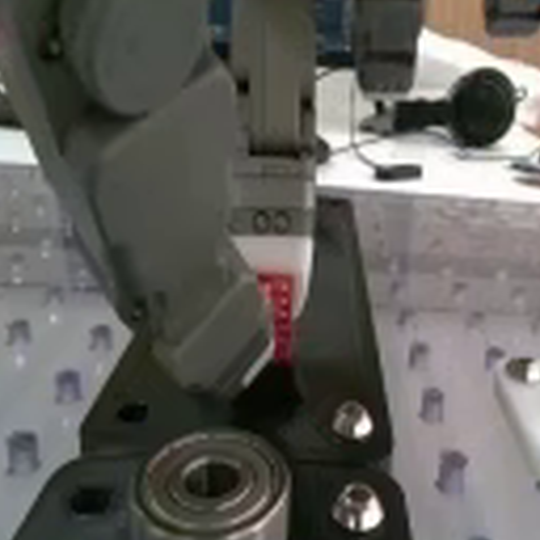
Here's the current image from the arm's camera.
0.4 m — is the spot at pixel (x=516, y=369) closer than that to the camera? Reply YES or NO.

YES

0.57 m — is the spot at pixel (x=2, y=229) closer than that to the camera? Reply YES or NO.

YES

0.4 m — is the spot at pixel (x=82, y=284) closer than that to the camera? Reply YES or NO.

YES

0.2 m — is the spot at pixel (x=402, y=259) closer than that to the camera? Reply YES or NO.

NO

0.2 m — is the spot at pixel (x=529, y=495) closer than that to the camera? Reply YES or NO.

YES

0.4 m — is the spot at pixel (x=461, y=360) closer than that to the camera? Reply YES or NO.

YES

